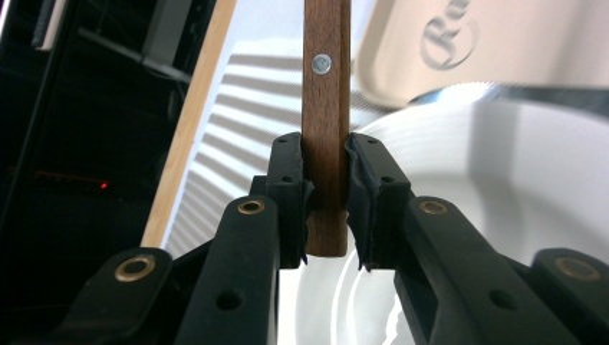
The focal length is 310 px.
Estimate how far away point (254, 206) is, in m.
0.079
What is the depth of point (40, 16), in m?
1.112
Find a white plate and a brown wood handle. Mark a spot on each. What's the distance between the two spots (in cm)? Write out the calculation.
White plate: at (510, 158), depth: about 12.1 cm
Brown wood handle: at (328, 222), depth: about 10.8 cm
Gap across the image: about 7.6 cm
Depth gap = 12.1 - 10.8 = 1.3 cm
Straight-line distance = sqrt(gap across the image^2 + depth gap^2) = sqrt(7.6^2 + 1.3^2) = 7.7 cm
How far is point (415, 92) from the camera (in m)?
0.184
